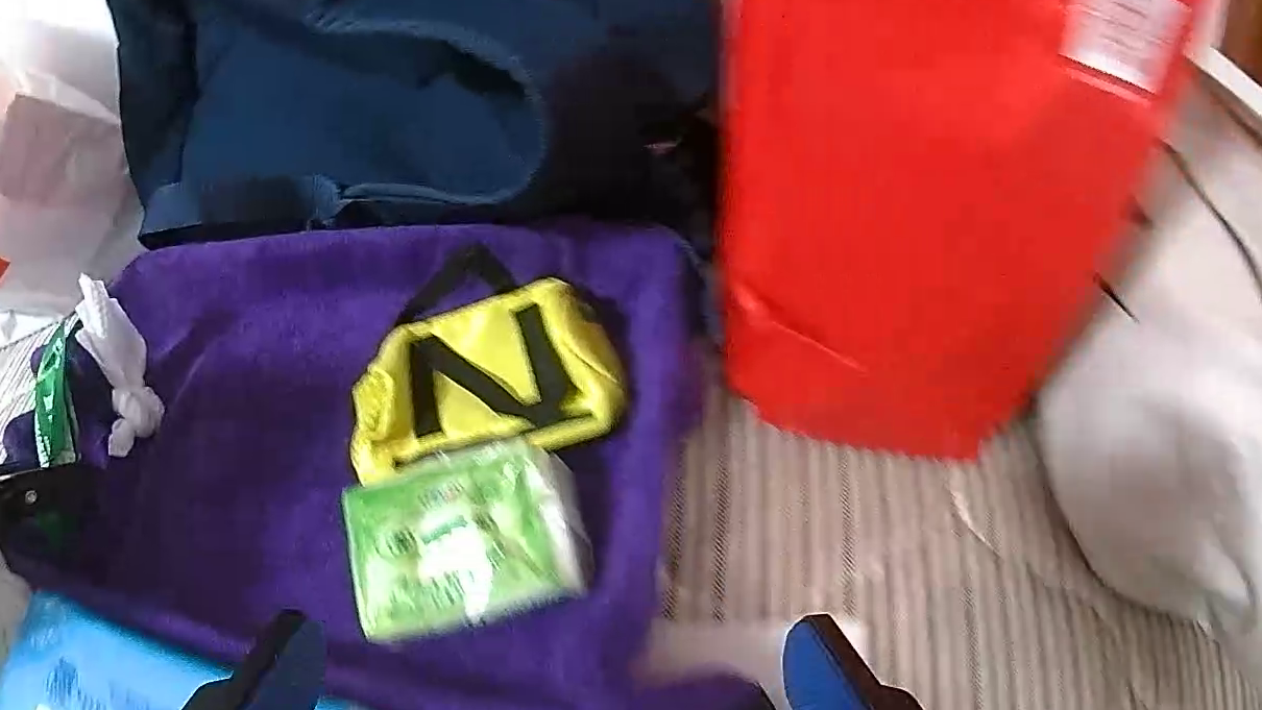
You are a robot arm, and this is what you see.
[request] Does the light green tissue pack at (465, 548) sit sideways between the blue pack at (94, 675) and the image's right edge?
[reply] yes
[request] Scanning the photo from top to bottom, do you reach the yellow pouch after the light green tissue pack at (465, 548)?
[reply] no
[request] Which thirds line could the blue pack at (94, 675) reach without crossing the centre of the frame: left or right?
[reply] left
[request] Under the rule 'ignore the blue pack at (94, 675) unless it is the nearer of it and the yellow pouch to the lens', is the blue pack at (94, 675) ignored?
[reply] no
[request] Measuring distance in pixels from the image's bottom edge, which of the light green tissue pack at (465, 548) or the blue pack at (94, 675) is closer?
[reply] the blue pack
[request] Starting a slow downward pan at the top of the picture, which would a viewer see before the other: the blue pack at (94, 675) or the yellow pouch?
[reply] the yellow pouch
